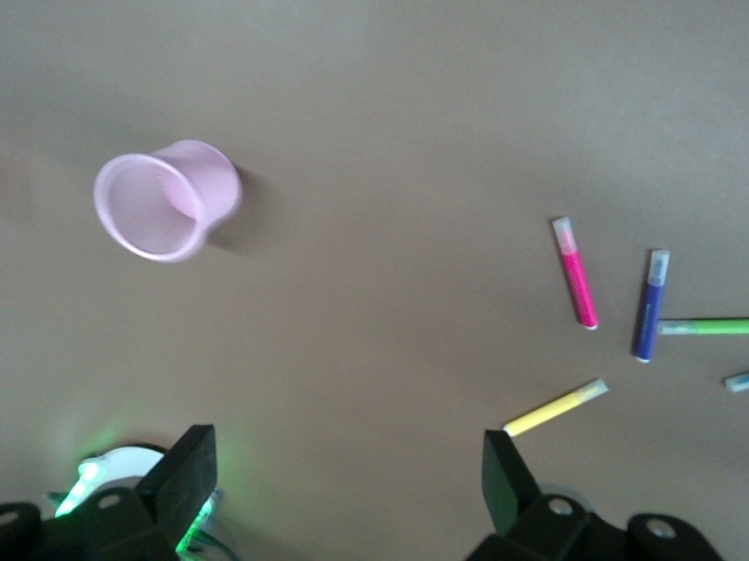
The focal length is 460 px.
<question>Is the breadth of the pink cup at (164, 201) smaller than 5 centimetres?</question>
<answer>no</answer>
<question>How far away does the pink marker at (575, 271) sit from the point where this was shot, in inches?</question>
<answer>about 18.1 inches</answer>
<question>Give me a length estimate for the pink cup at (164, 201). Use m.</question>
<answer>about 0.129 metres</answer>
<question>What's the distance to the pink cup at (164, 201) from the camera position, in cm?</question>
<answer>about 45.6 centimetres</answer>
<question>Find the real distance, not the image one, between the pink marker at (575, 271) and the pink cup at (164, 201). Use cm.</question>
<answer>about 42.2 centimetres</answer>
